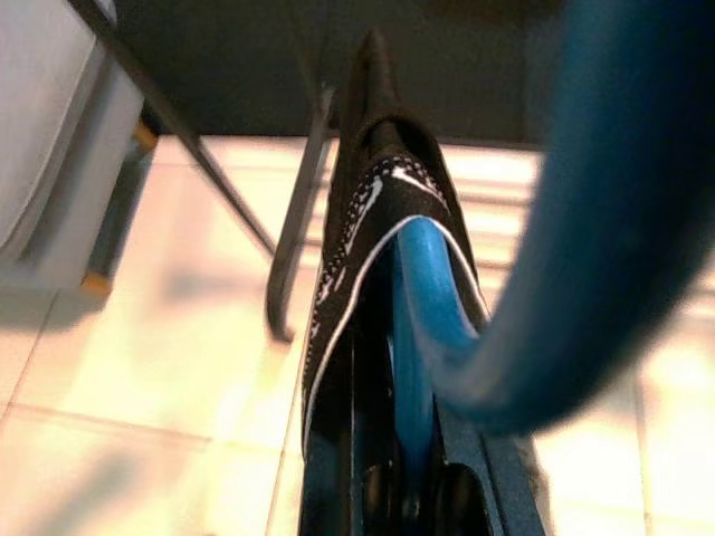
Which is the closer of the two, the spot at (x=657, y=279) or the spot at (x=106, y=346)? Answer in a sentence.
Comparing the spot at (x=657, y=279) and the spot at (x=106, y=346), the smaller distance from the camera belongs to the spot at (x=657, y=279).

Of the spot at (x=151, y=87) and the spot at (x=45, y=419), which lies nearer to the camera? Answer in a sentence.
For the spot at (x=151, y=87) versus the spot at (x=45, y=419), closer to the camera is the spot at (x=151, y=87).

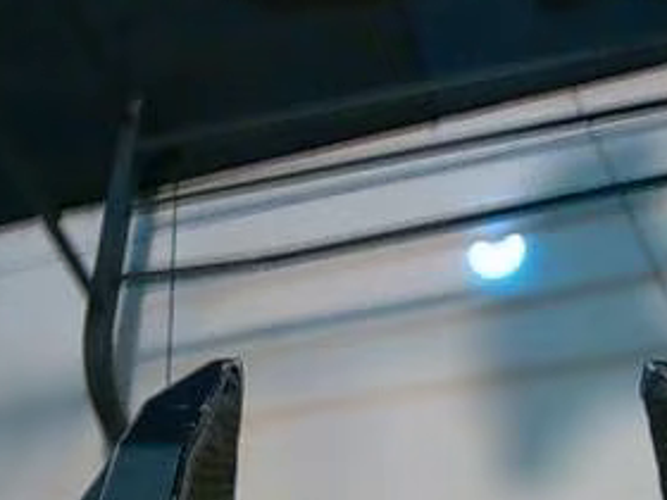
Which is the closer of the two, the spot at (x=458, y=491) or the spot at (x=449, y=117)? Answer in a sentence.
Comparing the spot at (x=458, y=491) and the spot at (x=449, y=117), the smaller distance from the camera belongs to the spot at (x=458, y=491).

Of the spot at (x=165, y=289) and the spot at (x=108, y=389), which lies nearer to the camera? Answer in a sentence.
For the spot at (x=165, y=289) versus the spot at (x=108, y=389), closer to the camera is the spot at (x=108, y=389).

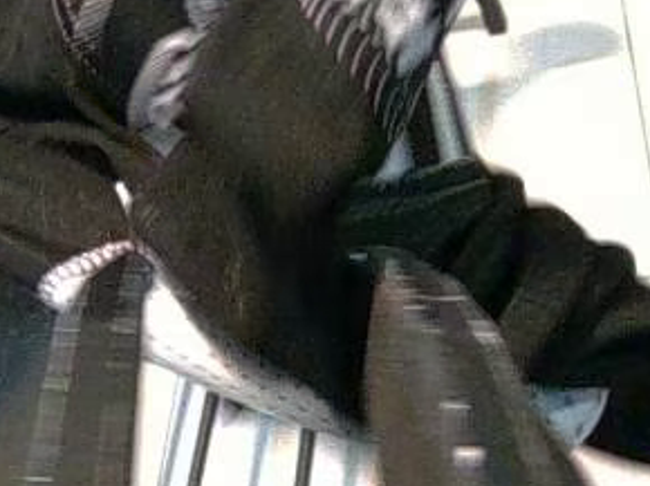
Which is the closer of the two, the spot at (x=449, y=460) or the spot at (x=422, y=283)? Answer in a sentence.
Comparing the spot at (x=449, y=460) and the spot at (x=422, y=283), the smaller distance from the camera belongs to the spot at (x=449, y=460).

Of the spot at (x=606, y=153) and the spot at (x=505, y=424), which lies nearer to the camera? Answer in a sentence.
For the spot at (x=606, y=153) versus the spot at (x=505, y=424), closer to the camera is the spot at (x=505, y=424).

